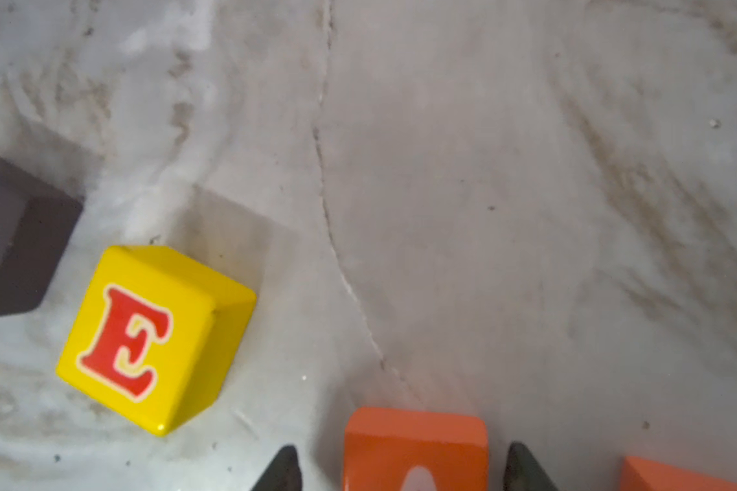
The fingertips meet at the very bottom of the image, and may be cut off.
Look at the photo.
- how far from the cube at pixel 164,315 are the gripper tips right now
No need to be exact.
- Distance is 6cm.
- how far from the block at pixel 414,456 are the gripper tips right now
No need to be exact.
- Distance is 1cm.
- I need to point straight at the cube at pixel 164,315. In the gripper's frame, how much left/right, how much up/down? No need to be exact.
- It's 5cm to the left and 3cm up.
